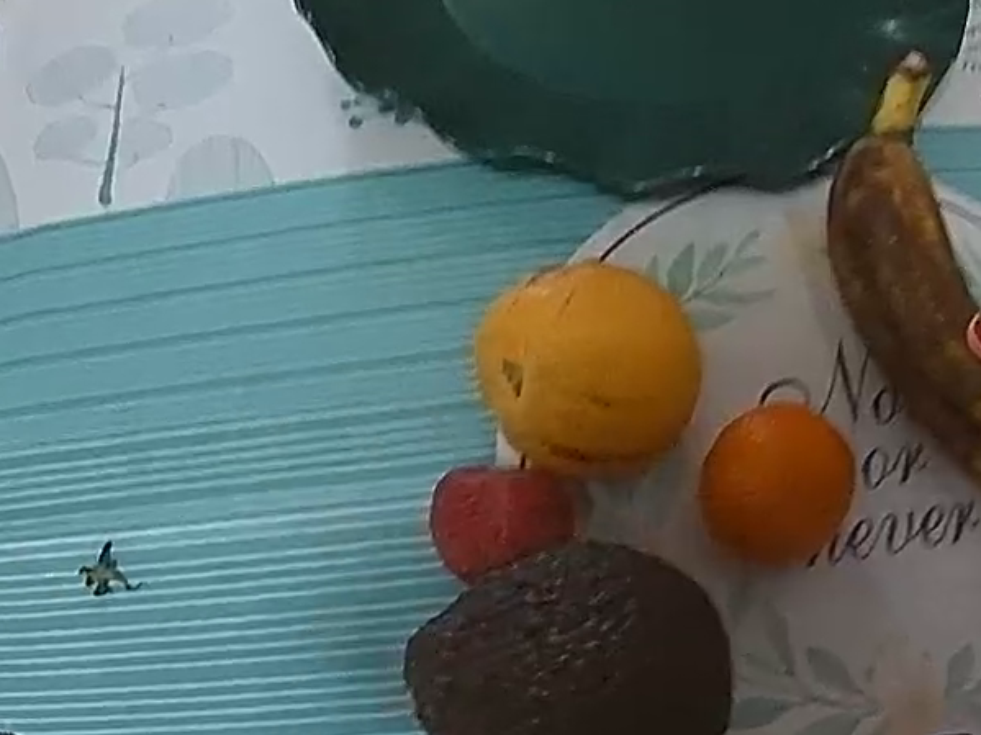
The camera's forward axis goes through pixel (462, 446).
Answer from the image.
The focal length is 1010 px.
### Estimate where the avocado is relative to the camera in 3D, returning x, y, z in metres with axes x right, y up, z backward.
(0.021, -0.044, -0.190)

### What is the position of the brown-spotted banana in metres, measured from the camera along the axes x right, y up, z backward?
(0.131, 0.023, -0.231)

